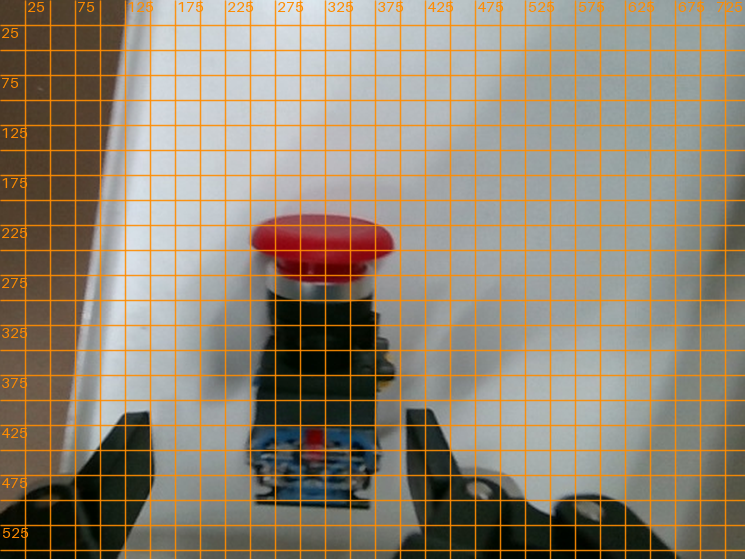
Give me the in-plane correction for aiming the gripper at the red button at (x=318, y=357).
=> Right by 0.5 in; up by 1.1 in.
